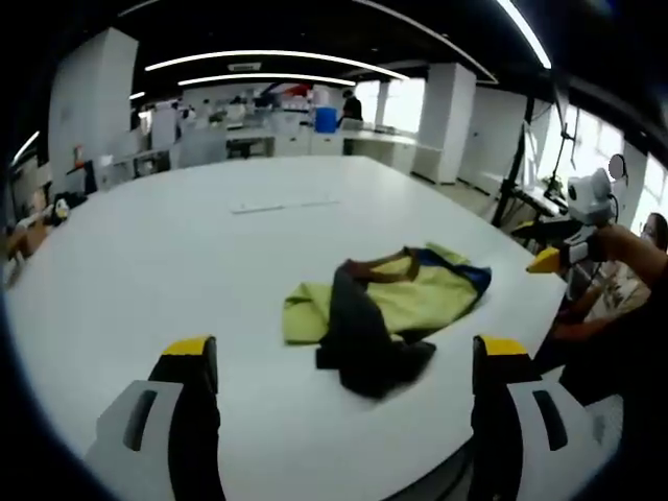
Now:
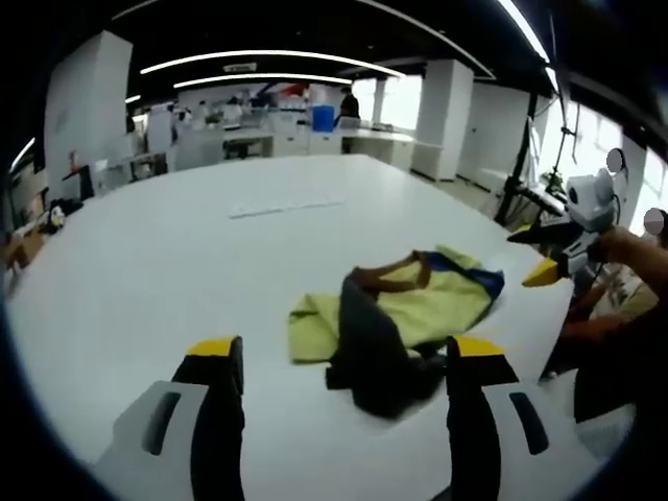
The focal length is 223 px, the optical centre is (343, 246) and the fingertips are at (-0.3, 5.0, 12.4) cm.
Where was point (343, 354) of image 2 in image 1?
[331, 337]
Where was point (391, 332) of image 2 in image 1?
[377, 319]
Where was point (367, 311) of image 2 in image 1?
[356, 299]
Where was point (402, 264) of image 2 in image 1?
[393, 258]
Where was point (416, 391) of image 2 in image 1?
[400, 374]
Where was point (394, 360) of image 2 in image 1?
[377, 342]
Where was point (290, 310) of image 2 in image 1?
[286, 297]
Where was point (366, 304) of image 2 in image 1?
[356, 293]
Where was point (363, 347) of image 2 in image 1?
[350, 331]
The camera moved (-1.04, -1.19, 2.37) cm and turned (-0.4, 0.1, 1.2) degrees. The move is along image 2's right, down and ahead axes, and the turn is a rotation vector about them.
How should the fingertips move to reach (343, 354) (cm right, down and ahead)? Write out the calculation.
Same point in image 1: (331, 337)
Lens distortion: too large to triangulate
Estimated depth ~ 21.0 cm
Right of the camera ~ 0.0 cm
Down from the camera ~ 11.1 cm
From the fingertips = (right, down, depth) - fingertips = (0.0, 11.1, 21.0) - (-0.3, 5.0, 12.4) = (0.3, 6.1, 8.6) cm
Between the fingers? no
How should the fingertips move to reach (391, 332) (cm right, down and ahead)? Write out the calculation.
Same point in image 1: (377, 319)
Lens distortion: too large to triangulate
Estimated depth ~ 19.3 cm
Right of the camera ~ 4.5 cm
Down from the camera ~ 8.0 cm
From the fingertips = (right, down, depth) - fingertips = (4.5, 8.0, 19.3) - (-0.3, 5.0, 12.4) = (4.8, 3.0, 6.9) cm
Between the fingers? no
